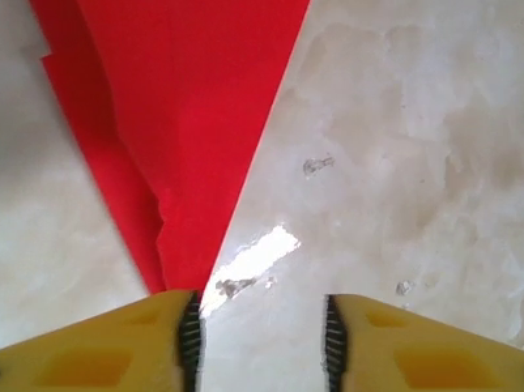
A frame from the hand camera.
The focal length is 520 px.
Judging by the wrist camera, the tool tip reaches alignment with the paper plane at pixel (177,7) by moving up.
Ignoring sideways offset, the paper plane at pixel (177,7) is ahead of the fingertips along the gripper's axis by 9.9 centimeters.
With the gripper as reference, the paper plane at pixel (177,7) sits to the left.
